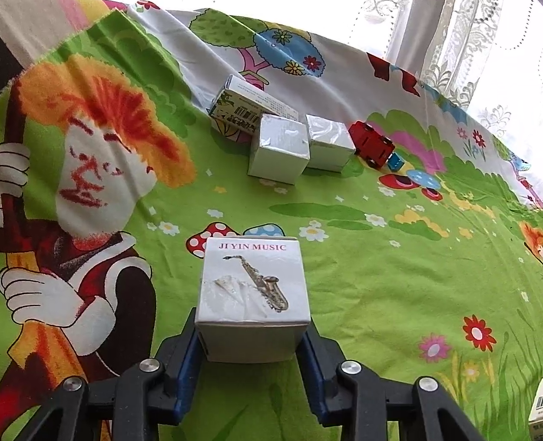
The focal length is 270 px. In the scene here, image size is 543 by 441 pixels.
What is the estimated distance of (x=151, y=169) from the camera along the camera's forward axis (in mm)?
151

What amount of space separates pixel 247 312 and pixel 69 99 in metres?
0.126

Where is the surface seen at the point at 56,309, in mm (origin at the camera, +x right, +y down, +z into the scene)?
(-87, 35, 78)

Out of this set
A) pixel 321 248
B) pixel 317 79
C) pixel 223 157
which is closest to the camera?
pixel 321 248

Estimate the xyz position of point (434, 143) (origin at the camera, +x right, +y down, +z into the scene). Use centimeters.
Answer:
(25.6, -12.5, 35.2)

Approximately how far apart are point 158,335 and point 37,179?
93mm

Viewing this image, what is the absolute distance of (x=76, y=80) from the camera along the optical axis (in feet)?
0.313

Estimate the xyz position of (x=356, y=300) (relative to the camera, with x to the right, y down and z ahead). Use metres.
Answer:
(0.051, 0.046, 0.148)

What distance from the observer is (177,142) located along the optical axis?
17.7 centimetres

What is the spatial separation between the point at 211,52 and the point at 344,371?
0.286 m

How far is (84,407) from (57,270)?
0.066m

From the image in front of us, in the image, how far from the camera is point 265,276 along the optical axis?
9.7 cm

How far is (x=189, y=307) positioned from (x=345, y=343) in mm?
84

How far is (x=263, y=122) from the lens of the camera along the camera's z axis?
0.669 feet

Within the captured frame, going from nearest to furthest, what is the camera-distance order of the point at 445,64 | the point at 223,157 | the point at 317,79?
the point at 223,157 → the point at 317,79 → the point at 445,64

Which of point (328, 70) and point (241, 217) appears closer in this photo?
point (241, 217)

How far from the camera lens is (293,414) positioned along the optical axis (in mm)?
96

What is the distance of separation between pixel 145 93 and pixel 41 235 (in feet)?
0.389

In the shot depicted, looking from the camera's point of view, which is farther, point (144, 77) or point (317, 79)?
point (317, 79)

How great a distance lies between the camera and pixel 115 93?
0.127 meters

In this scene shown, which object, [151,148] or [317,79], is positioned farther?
[317,79]

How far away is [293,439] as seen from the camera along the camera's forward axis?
0.087 metres

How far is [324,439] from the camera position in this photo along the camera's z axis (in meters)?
0.088
